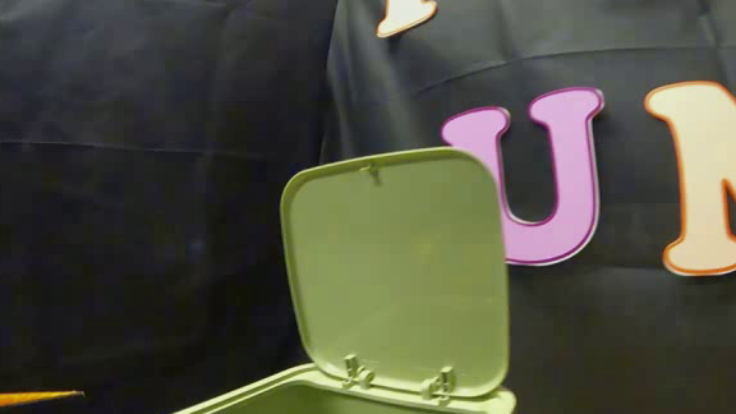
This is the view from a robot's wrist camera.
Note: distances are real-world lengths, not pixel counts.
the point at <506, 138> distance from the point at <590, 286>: 0.33 m.
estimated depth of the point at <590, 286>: 0.55 m.
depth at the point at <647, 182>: 0.50 m.
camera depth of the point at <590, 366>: 0.53 m.
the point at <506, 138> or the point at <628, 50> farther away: The point at <506, 138>.
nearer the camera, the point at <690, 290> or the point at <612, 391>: The point at <690, 290>.
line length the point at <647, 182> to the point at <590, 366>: 0.35 m.
